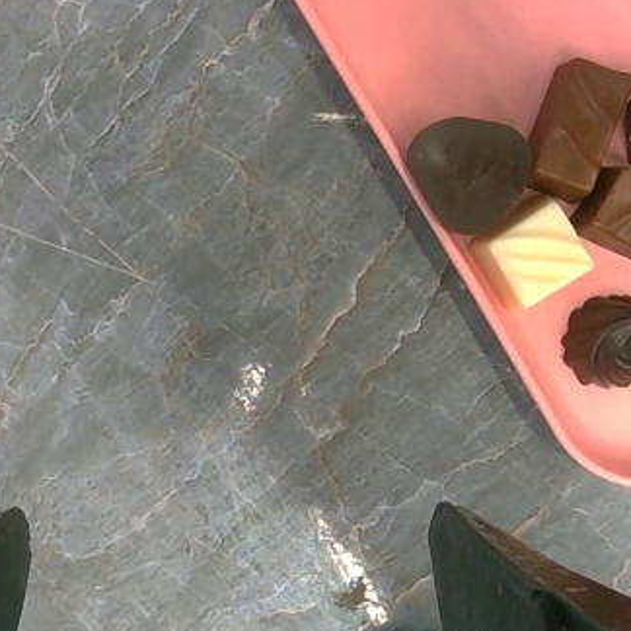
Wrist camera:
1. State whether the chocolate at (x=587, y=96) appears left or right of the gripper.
right
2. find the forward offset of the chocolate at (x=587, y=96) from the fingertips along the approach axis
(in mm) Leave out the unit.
125
